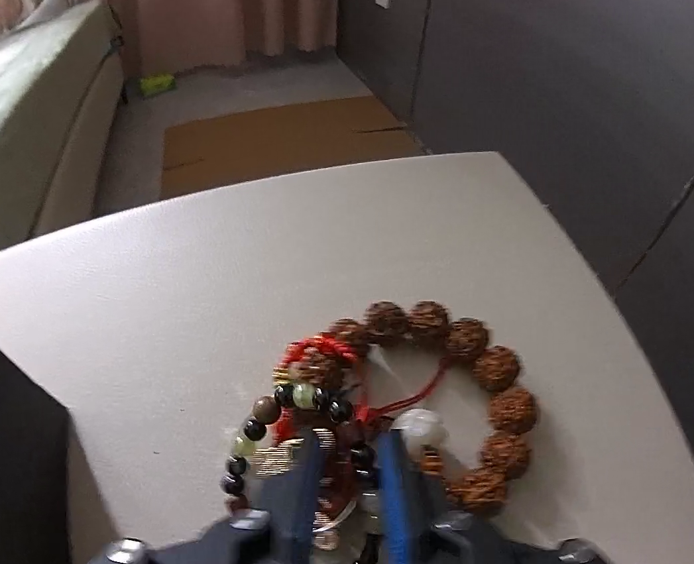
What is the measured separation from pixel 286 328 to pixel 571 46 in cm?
62.7

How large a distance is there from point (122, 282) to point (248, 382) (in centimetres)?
8.8

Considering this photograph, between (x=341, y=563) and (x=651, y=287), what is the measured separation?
562 millimetres

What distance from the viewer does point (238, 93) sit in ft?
4.106

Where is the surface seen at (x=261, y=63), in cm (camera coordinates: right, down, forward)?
(-32.9, -86.8, 141.8)

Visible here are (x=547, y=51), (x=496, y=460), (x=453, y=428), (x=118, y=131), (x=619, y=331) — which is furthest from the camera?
(x=118, y=131)

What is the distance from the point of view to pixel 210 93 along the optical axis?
1.253 metres

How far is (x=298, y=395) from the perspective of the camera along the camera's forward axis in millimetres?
127

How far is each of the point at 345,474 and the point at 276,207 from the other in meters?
0.145

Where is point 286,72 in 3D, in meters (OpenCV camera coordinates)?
(-0.220, -0.783, 1.364)

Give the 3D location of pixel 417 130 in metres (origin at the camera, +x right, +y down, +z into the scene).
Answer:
(0.189, -0.415, 1.046)

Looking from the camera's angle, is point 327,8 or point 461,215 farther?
point 327,8

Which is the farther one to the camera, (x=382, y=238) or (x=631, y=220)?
(x=631, y=220)

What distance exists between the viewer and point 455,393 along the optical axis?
0.503 feet

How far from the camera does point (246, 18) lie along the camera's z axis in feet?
3.932

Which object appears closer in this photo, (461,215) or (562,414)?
(562,414)

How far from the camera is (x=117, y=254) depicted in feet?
0.636

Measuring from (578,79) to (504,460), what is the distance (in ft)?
2.010

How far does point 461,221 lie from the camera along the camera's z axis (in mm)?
213

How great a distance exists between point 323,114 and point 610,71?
86.1cm

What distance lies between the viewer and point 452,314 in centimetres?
17.7

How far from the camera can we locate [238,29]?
3.960 feet

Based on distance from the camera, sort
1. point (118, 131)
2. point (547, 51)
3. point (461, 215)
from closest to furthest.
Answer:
1. point (461, 215)
2. point (547, 51)
3. point (118, 131)
